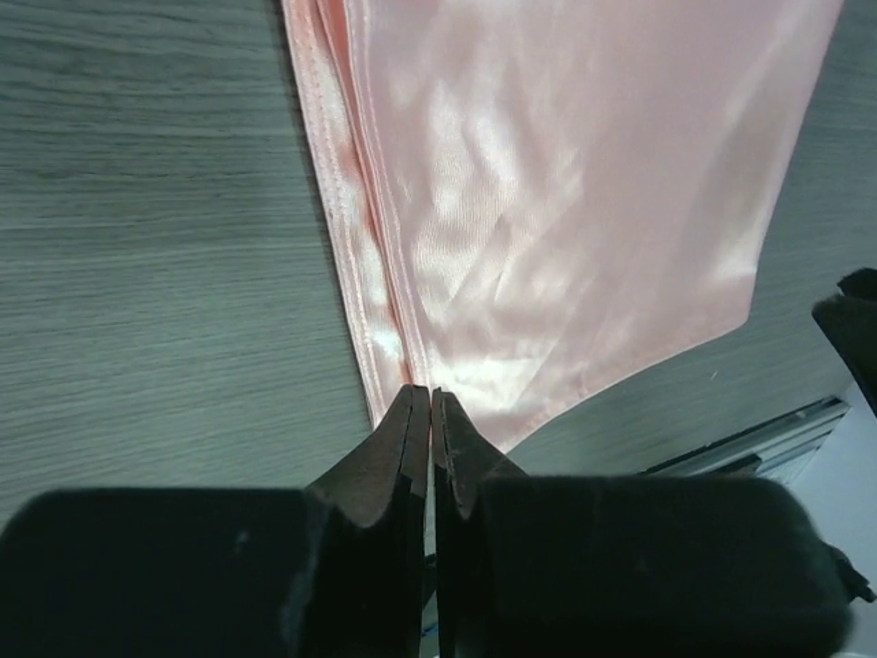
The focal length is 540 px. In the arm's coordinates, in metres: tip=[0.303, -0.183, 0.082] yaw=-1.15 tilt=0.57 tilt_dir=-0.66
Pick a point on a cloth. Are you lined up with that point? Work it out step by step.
Cloth: pixel (550, 174)
Going straight down, the gripper lands at: (335, 286)
Offset right in the picture ≈ 0.095 m
Offset up in the picture ≈ 0.026 m
Picture right, in the arm's axes = (cos(yaw), sin(yaw)) = (cos(-1.15), sin(-1.15)) = (0.408, -0.913)
Picture up, in the arm's axes = (-sin(yaw), cos(yaw)) = (0.913, 0.408)
Move = offset right × picture right + offset up × picture up = 0.095 × (0.408, -0.913) + 0.026 × (0.913, 0.408) = (0.062, -0.076) m
Target = tip + move = (0.303, -0.183) + (0.062, -0.076) = (0.365, -0.259) m
Length of the move = √(0.062² + (-0.076)²) = 0.098 m
Lined up (within 0.02 m)? 0.098 ≥ 0.02, so no
